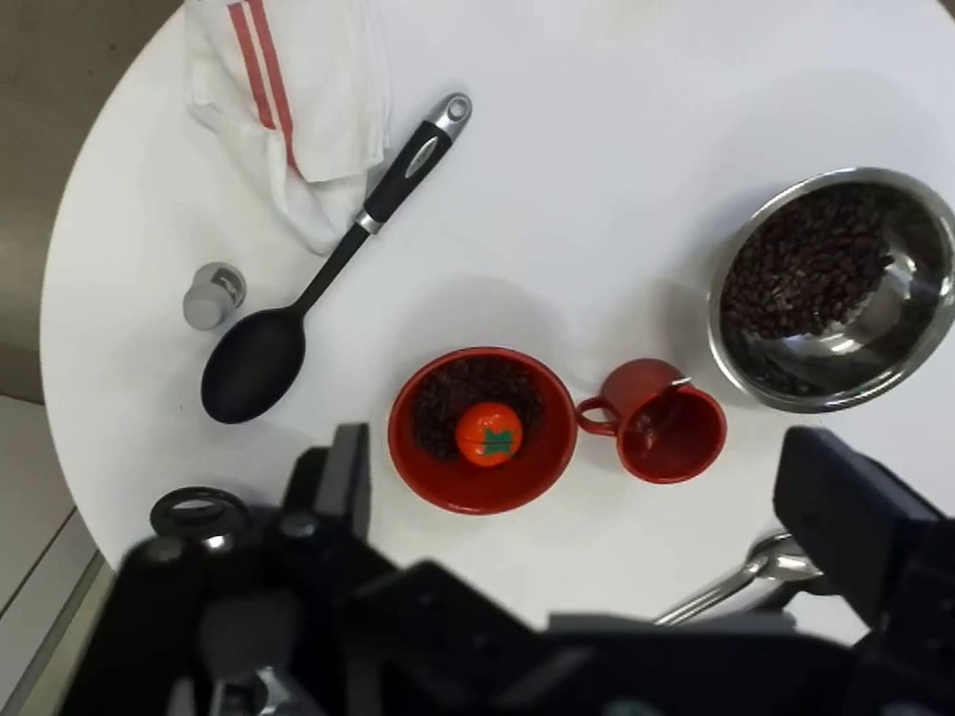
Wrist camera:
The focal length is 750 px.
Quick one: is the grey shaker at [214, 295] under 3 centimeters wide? no
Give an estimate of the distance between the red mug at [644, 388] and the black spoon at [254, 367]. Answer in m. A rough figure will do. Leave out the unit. 0.34
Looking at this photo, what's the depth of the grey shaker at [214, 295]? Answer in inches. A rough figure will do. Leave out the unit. 23
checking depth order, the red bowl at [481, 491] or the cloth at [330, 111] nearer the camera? cloth
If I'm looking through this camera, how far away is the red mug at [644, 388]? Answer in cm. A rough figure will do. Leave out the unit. 65
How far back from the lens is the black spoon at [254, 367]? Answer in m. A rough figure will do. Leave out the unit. 0.64
